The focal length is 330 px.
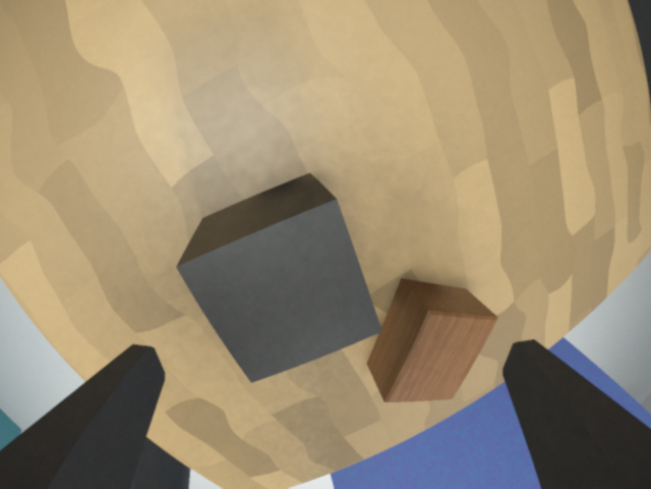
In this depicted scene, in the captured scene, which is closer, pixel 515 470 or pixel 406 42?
pixel 406 42

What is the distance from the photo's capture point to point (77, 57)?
4.11 inches

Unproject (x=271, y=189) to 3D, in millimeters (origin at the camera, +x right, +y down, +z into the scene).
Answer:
(-24, -24, 143)

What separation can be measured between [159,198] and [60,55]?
0.092 meters

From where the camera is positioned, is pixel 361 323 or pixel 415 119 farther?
pixel 415 119

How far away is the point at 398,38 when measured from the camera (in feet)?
0.431

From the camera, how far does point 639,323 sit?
152.5cm

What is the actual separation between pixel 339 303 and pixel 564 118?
0.619 feet

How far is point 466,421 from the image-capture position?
19.43 inches

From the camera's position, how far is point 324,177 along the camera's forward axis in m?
0.150

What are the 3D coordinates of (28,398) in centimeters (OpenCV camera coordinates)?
(-119.8, 61.9, 82.9)

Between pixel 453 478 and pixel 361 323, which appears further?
pixel 453 478

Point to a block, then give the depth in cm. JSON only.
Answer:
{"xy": [280, 278], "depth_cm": 10.4}

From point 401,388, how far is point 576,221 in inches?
6.99

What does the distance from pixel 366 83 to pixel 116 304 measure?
0.558 ft

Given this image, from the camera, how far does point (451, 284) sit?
18.7 centimetres

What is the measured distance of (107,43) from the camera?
0.106m

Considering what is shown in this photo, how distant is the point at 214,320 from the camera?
105 millimetres
